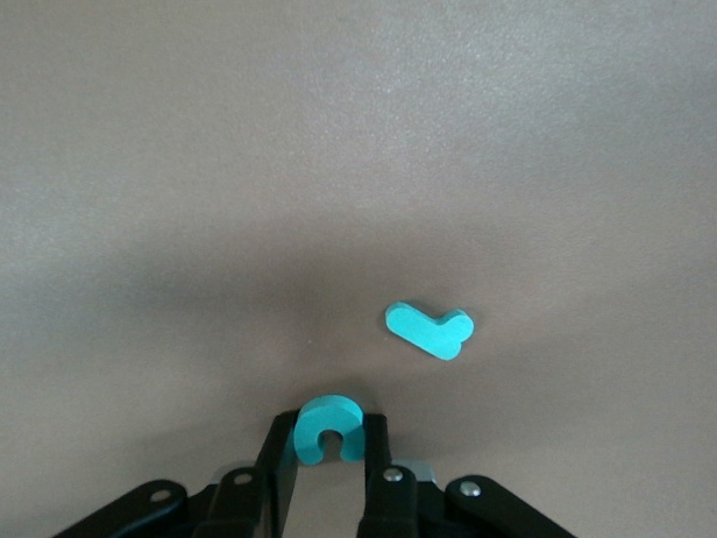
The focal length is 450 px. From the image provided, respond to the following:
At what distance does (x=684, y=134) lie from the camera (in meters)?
0.134

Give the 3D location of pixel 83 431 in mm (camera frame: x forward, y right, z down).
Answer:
(154, -95, 56)

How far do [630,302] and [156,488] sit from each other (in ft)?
0.485

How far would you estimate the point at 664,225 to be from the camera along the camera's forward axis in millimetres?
140

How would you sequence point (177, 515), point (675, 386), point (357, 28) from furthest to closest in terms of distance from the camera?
point (675, 386) → point (357, 28) → point (177, 515)

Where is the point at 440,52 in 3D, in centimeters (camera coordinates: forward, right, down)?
(13.0, 2.4, -6.3)

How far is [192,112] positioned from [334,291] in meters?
0.069

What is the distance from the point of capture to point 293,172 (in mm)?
137

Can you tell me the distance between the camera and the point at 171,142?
136mm

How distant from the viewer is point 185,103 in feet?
0.438

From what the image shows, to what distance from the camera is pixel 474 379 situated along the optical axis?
150mm

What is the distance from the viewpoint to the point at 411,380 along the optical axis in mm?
150

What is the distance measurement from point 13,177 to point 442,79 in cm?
13.4

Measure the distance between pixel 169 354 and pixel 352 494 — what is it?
8.0 centimetres

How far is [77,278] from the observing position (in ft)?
0.473

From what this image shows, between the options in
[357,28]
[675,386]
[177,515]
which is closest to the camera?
[177,515]

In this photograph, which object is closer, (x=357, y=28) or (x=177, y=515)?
(x=177, y=515)

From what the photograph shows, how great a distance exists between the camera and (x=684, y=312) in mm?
145

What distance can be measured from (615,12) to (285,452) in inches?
6.36

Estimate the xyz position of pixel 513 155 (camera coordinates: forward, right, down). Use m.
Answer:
(0.136, 0.047, -0.034)

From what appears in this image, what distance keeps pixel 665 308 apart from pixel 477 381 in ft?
0.212

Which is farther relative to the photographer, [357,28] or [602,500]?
[602,500]

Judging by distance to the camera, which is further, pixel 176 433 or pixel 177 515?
pixel 176 433
